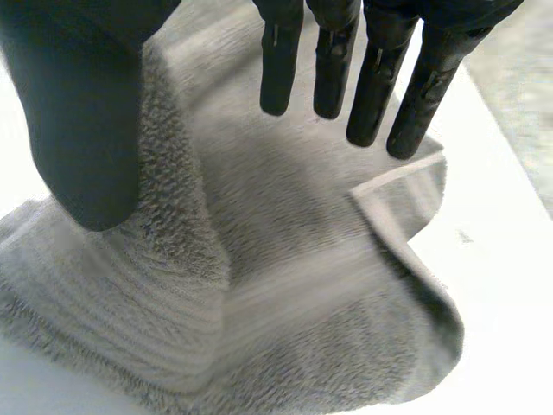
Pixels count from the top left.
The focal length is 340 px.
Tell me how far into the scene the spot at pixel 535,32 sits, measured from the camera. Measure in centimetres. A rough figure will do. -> 48 centimetres
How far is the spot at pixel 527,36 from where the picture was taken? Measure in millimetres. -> 493 millimetres
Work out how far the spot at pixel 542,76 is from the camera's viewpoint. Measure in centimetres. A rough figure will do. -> 48 centimetres
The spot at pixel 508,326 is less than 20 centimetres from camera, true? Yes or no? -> no
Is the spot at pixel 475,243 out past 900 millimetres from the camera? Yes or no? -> no
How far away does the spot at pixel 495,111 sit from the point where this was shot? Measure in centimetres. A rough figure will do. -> 54 centimetres
